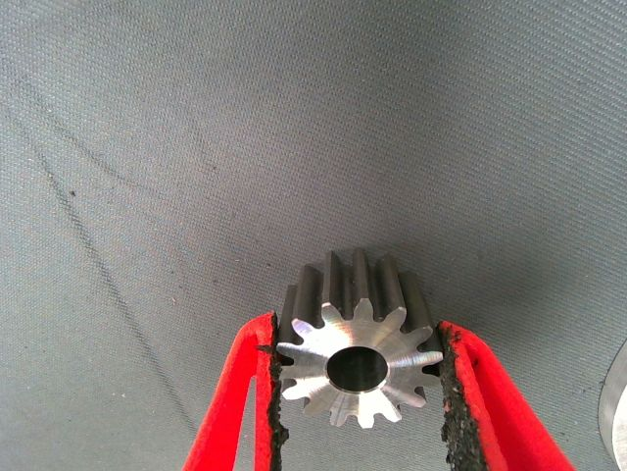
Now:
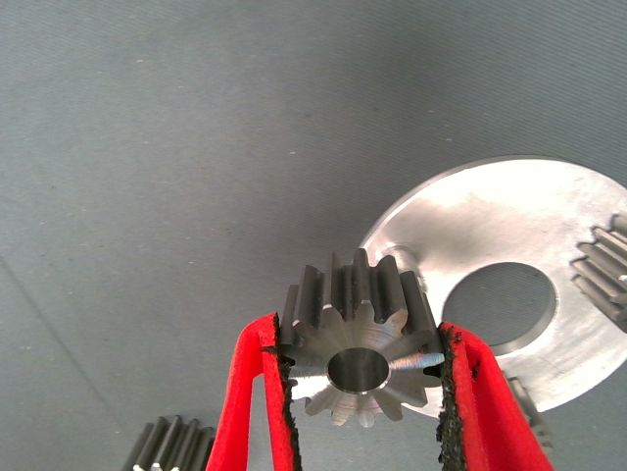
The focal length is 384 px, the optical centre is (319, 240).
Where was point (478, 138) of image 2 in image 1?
out of view
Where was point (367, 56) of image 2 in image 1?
out of view
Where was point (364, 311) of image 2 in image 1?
moved
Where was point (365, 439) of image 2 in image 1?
out of view
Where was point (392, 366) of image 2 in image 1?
moved
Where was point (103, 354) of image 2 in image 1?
hidden
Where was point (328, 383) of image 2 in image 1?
moved
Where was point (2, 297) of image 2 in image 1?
[93, 326]
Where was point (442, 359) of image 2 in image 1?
on the gripper
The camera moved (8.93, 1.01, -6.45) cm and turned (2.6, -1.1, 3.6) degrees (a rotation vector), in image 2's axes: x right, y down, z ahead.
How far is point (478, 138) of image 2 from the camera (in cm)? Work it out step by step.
Same point in image 1: out of view, so can't triangulate
Estimated depth ≈ 15.2 cm
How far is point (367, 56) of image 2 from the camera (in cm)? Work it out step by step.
Same point in image 1: out of view, so can't triangulate
Estimated depth ≈ 14.1 cm
